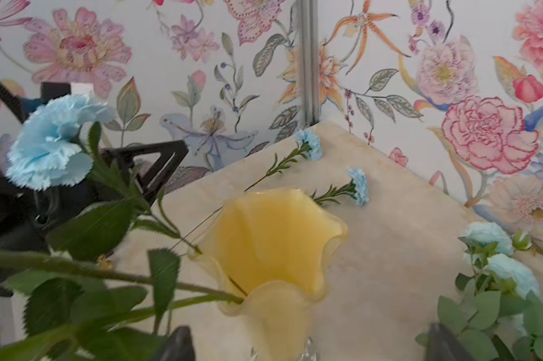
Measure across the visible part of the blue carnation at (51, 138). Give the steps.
Physical size ~ 4.6 cm
Edge pixels: (23, 125), (90, 157)
Size in pixels = sqrt((90 - 23)**2 + (157 - 125)**2) = 74 px
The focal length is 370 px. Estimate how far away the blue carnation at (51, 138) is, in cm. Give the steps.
Depth = focal length * physical size / size in pixels = 370 * 4.6 / 74 = 23.0 cm
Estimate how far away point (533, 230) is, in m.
0.607
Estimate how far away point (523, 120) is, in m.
0.556
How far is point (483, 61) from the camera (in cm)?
57.3
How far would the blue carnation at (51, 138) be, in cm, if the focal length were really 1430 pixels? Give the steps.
Depth = focal length * physical size / size in pixels = 1430 * 4.6 / 74 = 88.9 cm
